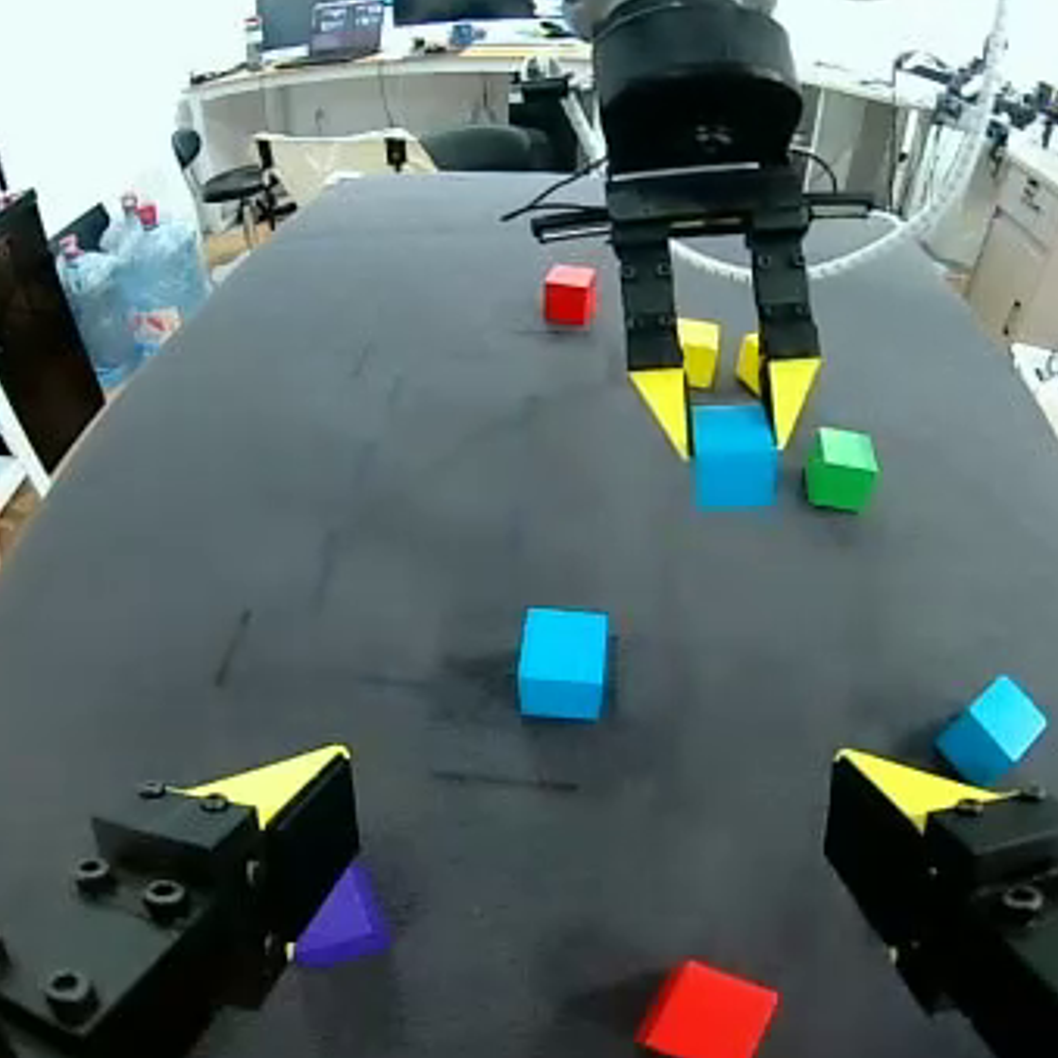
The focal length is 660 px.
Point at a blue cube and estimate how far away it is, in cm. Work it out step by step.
Location: (563, 660)
Edge pixels: (563, 610), (563, 719)
Apparent span = 719 - 610 = 109 px
Physical span ≈ 4.1 cm
Distance = focal length × physical span / apparent span = 660 × 4.1 / 109 = 24.8 cm
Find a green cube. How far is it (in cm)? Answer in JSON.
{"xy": [847, 460], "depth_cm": 31.4}
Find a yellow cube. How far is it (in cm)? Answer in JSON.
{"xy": [700, 335], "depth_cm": 38.5}
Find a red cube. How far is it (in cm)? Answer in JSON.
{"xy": [706, 1018], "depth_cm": 14.5}
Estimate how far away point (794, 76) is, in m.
0.164
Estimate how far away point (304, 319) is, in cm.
44.0
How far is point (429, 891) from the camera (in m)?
0.194
